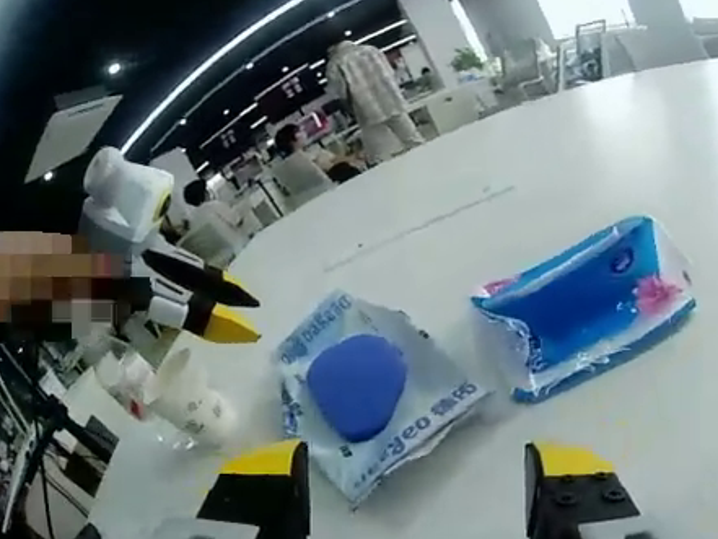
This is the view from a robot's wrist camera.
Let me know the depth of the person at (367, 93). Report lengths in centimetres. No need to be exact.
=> around 241 cm
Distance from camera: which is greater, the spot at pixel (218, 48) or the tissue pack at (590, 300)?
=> the spot at pixel (218, 48)
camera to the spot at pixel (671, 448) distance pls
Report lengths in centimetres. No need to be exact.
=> around 9 cm
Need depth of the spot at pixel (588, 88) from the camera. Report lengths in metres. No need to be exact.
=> around 0.69 m
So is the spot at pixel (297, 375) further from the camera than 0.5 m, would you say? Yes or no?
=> no
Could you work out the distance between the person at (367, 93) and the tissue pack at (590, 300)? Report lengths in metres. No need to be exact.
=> around 2.63 m
